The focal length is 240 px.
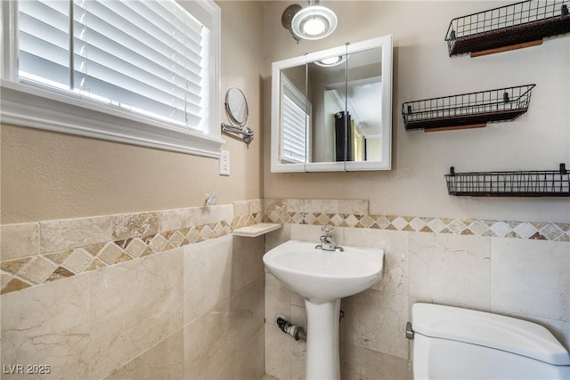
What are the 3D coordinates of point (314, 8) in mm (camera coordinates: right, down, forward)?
(140, -854, 1130)

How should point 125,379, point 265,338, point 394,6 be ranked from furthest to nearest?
point 265,338, point 394,6, point 125,379

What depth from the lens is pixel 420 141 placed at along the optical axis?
1.20 m

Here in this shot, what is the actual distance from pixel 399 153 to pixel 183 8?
3.91 feet

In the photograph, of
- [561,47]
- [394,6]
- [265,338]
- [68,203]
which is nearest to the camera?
[68,203]

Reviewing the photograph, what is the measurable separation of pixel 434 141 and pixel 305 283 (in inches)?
36.0

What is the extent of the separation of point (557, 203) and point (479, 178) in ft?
0.94

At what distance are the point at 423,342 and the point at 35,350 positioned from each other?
1.26m

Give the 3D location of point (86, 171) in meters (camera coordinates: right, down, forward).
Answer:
(-0.58, -0.05, 0.70)

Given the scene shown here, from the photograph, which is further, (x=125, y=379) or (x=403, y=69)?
(x=403, y=69)

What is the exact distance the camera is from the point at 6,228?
55 cm

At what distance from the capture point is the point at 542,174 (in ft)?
3.29

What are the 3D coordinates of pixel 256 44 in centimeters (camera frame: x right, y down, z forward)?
(-18, -91, 151)

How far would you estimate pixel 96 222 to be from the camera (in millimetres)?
714

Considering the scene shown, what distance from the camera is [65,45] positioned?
68cm

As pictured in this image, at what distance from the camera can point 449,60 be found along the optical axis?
3.77 feet

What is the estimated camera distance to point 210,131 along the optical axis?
115 centimetres

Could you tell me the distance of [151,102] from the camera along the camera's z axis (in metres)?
0.92

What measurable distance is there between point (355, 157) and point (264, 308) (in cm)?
112

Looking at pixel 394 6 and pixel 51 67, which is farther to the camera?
pixel 394 6

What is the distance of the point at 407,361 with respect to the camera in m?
1.23

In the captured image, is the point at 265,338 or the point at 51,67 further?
the point at 265,338

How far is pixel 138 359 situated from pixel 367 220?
3.76 ft
